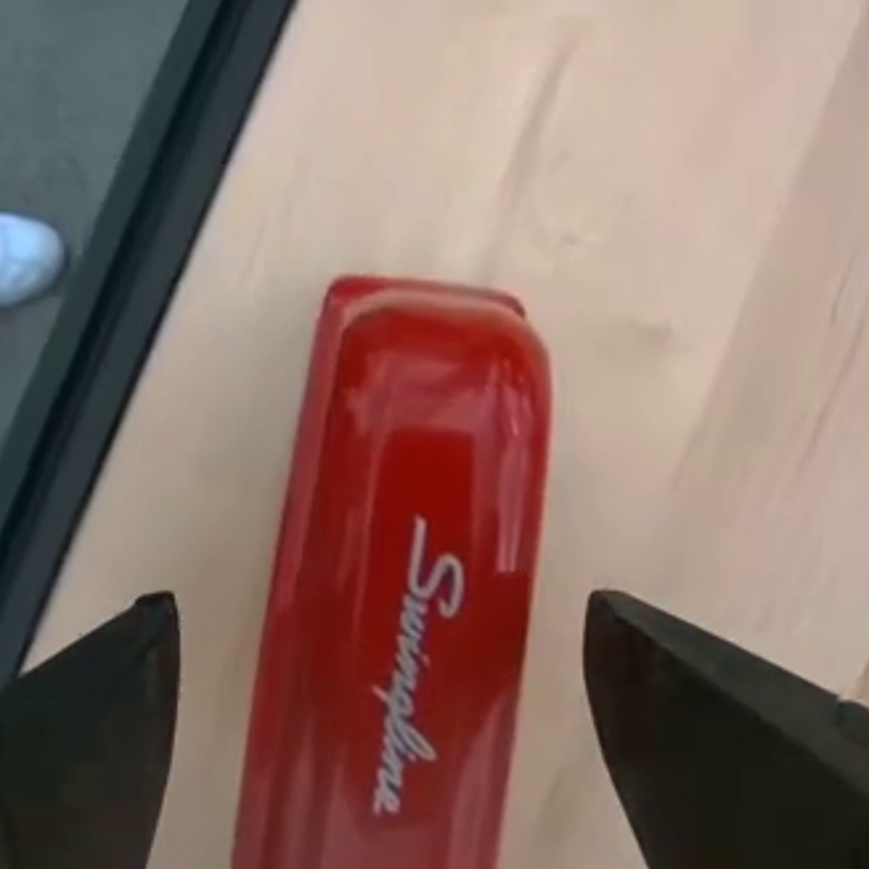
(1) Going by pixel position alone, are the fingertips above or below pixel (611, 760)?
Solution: above
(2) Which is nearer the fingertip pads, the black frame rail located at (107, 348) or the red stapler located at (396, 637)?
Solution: the red stapler
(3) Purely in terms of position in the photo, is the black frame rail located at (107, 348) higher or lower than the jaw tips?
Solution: higher
